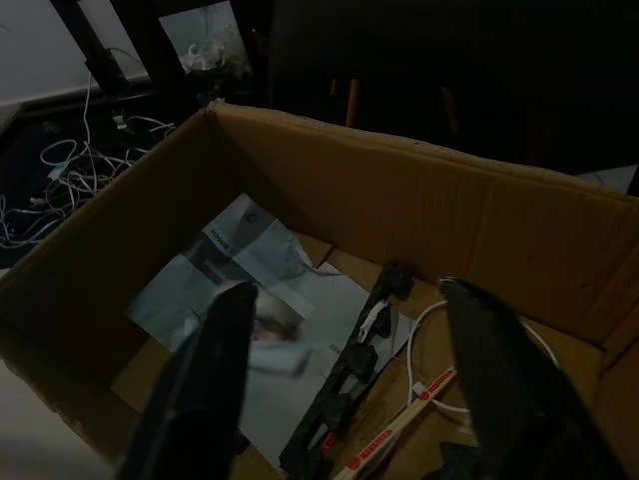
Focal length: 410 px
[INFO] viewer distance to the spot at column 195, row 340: 7.7 cm
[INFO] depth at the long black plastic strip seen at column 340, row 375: 27.2 cm
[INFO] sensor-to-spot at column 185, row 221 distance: 33.8 cm
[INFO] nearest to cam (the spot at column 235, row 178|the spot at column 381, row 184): the spot at column 381, row 184
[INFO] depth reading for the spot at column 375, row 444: 22.4 cm
